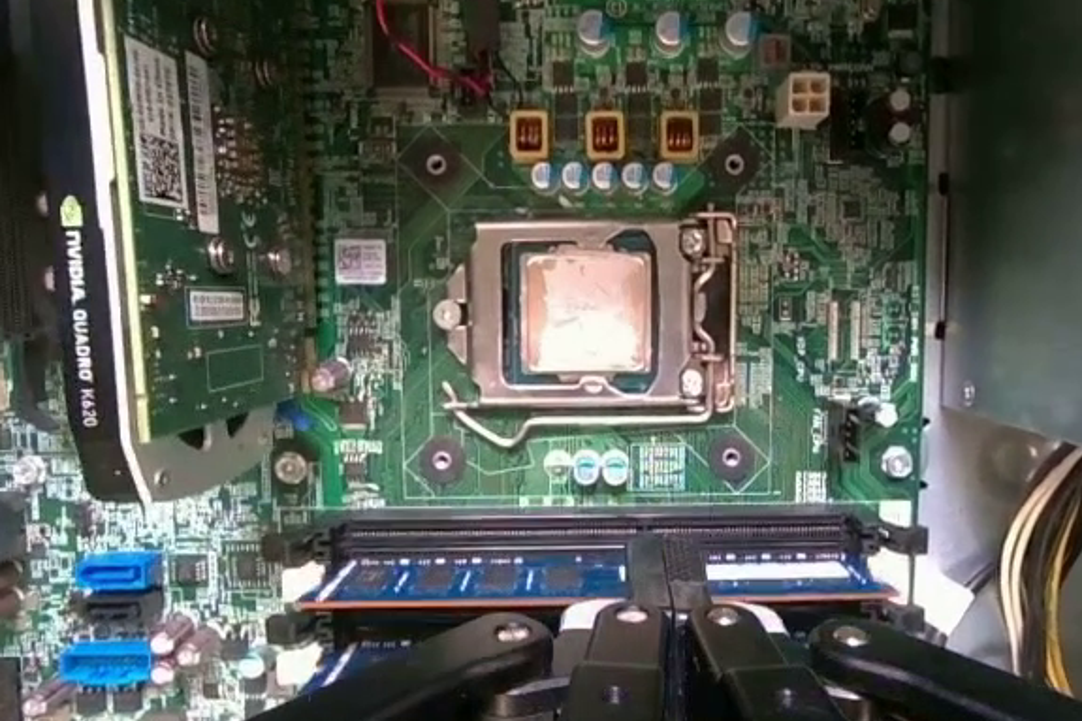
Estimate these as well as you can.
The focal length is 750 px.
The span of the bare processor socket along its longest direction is 7.3 centimetres.
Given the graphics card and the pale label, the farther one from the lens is the pale label.
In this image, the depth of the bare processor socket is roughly 18.5 centimetres.
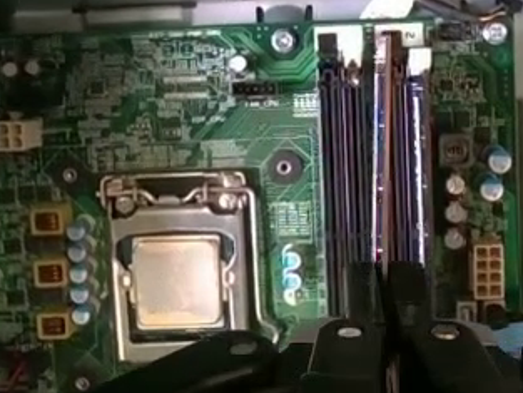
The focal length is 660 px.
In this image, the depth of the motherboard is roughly 22.8 centimetres.
